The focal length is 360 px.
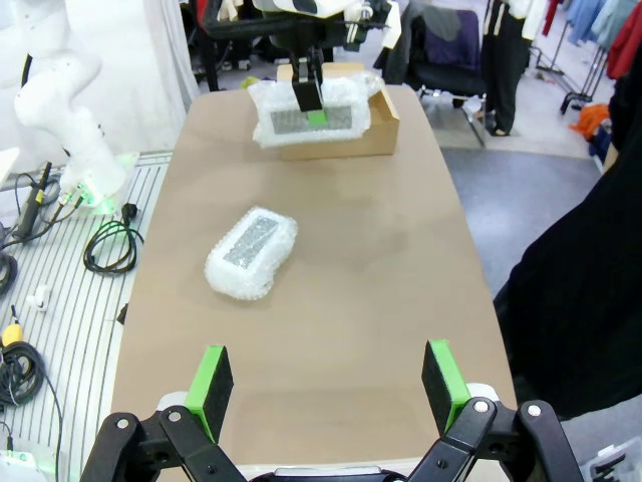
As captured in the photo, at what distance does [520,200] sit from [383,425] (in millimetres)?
1908

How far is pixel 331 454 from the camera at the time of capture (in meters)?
0.42

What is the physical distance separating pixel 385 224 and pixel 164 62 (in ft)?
5.49

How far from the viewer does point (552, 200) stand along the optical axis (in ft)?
6.37

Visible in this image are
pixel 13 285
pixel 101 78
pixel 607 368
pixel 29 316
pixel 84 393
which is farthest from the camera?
pixel 101 78

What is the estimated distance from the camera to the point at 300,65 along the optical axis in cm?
37.1

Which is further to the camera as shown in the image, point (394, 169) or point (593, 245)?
point (394, 169)

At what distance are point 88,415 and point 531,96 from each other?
3.53m

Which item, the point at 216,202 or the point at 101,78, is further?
the point at 101,78

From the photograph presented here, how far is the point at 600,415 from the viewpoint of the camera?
120.1 cm

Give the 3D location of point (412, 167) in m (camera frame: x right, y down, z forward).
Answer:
(0.187, -0.167, 0.730)

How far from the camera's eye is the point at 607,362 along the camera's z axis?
420mm

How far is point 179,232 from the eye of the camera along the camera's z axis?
24.90 inches

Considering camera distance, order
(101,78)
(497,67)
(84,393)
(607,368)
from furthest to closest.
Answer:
1. (497,67)
2. (101,78)
3. (84,393)
4. (607,368)

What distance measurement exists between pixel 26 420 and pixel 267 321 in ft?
1.93

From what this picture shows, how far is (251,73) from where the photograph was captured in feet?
8.50

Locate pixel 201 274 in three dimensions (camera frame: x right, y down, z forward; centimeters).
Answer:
(-19.9, 4.3, 58.2)

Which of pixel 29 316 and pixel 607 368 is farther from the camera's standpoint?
pixel 29 316

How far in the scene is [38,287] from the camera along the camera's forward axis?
0.67m

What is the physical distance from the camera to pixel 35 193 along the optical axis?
0.81 m

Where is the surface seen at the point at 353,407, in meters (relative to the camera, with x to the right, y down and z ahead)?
(0.042, 0.213, 0.459)

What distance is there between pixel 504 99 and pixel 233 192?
214.2cm

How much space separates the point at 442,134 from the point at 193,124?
72.87 inches
